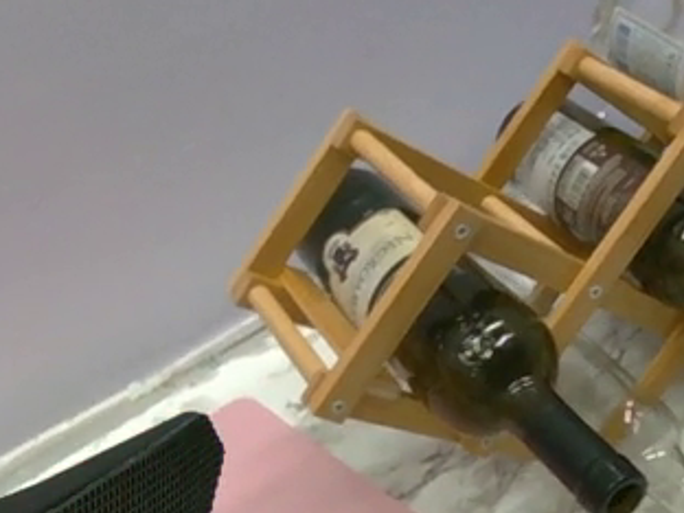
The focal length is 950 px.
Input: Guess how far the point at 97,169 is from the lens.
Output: Maybe 27.0in.
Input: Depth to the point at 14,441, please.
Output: Around 28.6in.
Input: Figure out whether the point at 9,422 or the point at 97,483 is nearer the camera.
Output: I'd say the point at 97,483.
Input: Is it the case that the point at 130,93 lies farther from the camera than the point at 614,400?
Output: yes
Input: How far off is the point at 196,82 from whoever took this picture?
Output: Depth: 27.8in.
